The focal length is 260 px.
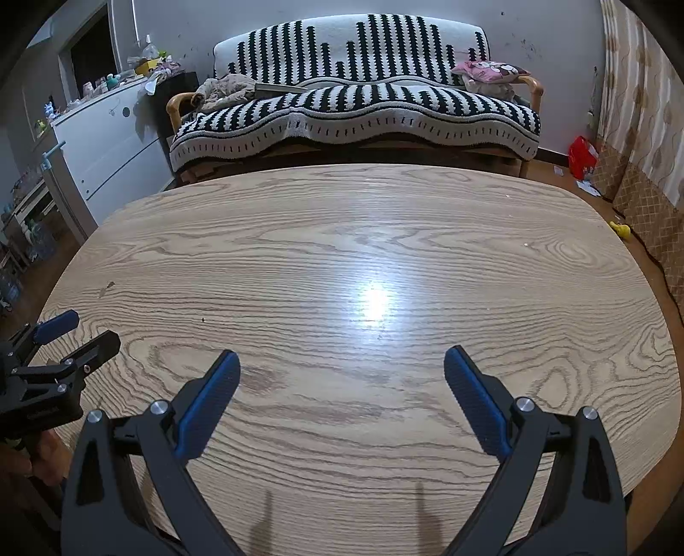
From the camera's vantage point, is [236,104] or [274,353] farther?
[236,104]

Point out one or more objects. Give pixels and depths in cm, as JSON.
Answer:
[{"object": "striped sofa", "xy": [355, 111], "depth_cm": 80.0}]

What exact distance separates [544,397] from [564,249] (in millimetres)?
223

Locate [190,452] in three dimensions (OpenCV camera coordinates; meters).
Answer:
(-0.046, 0.052, 0.056)

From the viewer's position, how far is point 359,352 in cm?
20.6

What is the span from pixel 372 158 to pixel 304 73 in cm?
71.1

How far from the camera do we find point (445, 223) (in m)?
0.306

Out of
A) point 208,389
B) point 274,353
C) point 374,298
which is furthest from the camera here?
point 374,298

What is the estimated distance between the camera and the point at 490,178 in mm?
381

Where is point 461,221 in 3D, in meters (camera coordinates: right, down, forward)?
(0.151, -0.075, 0.305)

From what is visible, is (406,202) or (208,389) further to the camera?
(406,202)

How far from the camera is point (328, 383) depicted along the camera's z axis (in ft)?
0.624

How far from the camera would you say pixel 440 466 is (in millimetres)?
140

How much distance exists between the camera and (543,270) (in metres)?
0.244

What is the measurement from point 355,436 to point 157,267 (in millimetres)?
327

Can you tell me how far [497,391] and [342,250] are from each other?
22.8 cm

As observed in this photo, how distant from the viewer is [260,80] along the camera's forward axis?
3.537 ft

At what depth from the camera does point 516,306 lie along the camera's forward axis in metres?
0.218
